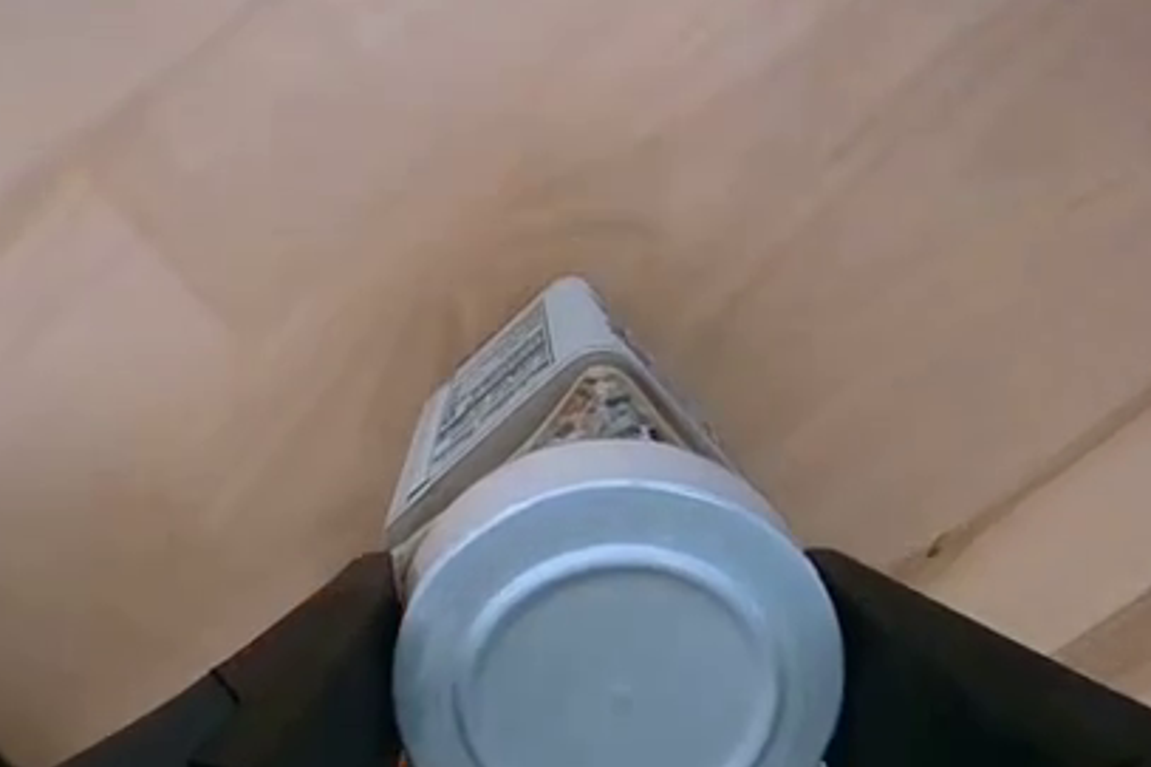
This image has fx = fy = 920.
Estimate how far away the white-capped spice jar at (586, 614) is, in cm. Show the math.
Actual span ≈ 4.4 cm
Opposite edges: (410, 763), (746, 481)
Span in the image = √((746 − 410)² + (763 − 481)²) = 439 px
Depth = focal length × actual span ÷ span in the image = 920 × 4.4 ÷ 439 = 9.2 cm
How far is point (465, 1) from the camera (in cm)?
18.2
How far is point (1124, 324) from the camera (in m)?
0.209
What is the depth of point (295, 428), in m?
0.206
